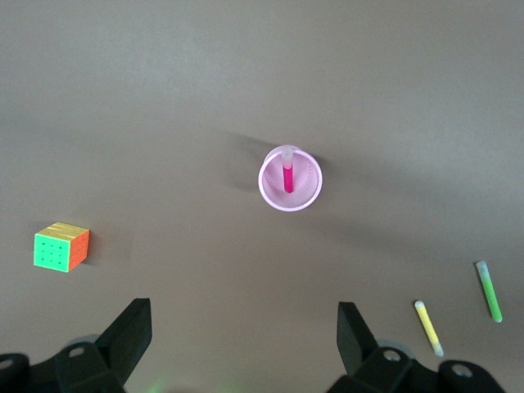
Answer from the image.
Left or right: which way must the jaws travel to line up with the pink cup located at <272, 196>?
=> Right.
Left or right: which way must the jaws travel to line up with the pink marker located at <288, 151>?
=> Right.
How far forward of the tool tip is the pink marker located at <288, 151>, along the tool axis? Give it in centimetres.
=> About 27.8 cm.
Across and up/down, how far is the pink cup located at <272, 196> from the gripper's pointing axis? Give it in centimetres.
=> 2.2 cm to the right, 3.8 cm up.
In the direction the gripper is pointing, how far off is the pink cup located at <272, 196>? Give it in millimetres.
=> About 333 mm.
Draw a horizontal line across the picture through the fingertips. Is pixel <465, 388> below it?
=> Yes.
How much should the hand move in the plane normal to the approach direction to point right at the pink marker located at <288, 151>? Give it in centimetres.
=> 4.3 cm to the right, 10.5 cm up.
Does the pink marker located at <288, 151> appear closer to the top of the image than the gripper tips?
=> Yes.
